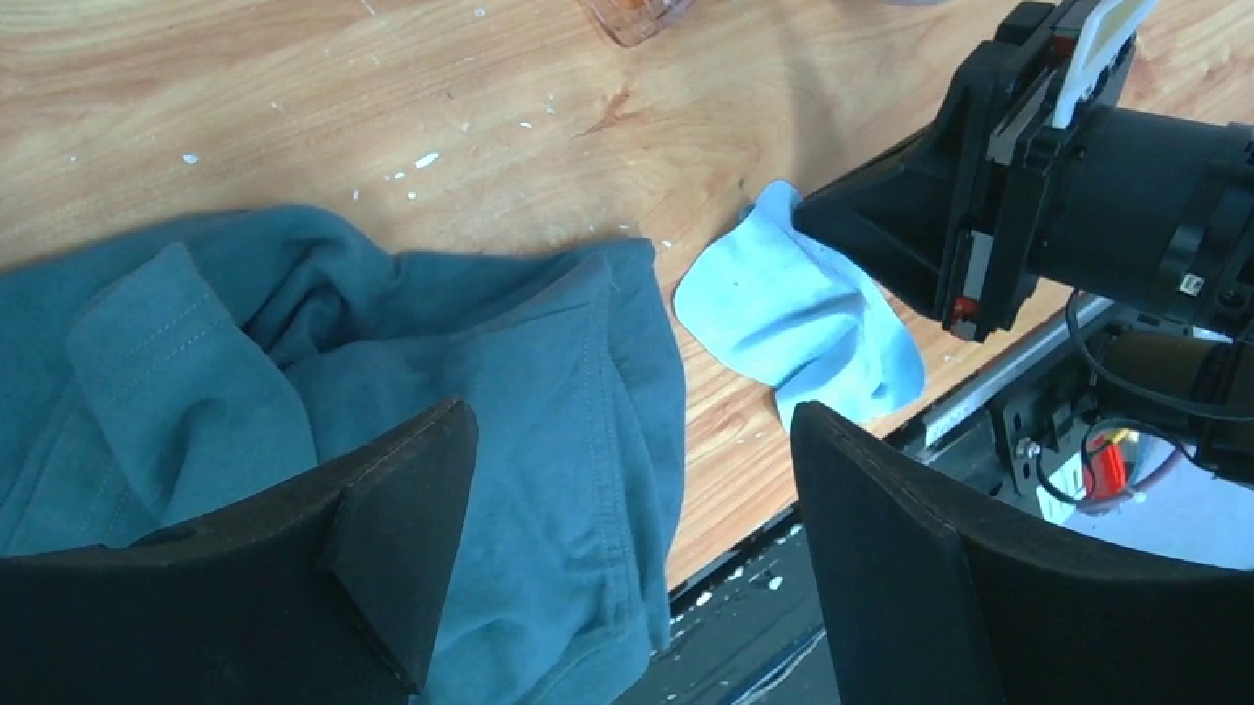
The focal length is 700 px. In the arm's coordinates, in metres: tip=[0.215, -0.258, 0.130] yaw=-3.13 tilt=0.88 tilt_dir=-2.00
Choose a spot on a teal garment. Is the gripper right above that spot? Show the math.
Teal garment: at (173, 364)
Where the gripper would land: (518, 360)
Gap right in the image: about -0.090 m
Gap up in the image: about 0.005 m
Image right, in the arm's axes = (cos(yaw), sin(yaw)) = (cos(-3.13), sin(-3.13)) = (-1.000, -0.012)
Image up, in the arm's axes = (-sin(yaw), cos(yaw)) = (0.012, -1.000)
Move = gap right * image right + gap up * image up = -0.090 * (-1.000, -0.012) + 0.005 * (0.012, -1.000) = (0.090, -0.004) m
Target = tip + move = (0.215, -0.258) + (0.090, -0.004) = (0.305, -0.262) m
Length of the move = sqrt(0.090^2 + (-0.004)^2) = 0.090 m
Lined up (within 0.02 m)? 0.090 >= 0.02, so no
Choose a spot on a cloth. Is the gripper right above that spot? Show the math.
Cloth: at (783, 309)
Where the gripper would land: (518, 360)
Gap right in the image: about 0.139 m
Gap up in the image: about 0.009 m
Image right, in the arm's axes = (cos(yaw), sin(yaw)) = (cos(-3.13), sin(-3.13)) = (-1.000, -0.012)
Image up, in the arm's axes = (-sin(yaw), cos(yaw)) = (0.012, -1.000)
Move = gap right * image right + gap up * image up = 0.139 * (-1.000, -0.012) + 0.009 * (0.012, -1.000) = (-0.139, -0.011) m
Target = tip + move = (0.215, -0.258) + (-0.139, -0.011) = (0.076, -0.269) m
Length of the move = sqrt((-0.139)^2 + (-0.011)^2) = 0.139 m
Lined up (within 0.02 m)? 0.139 >= 0.02, so no
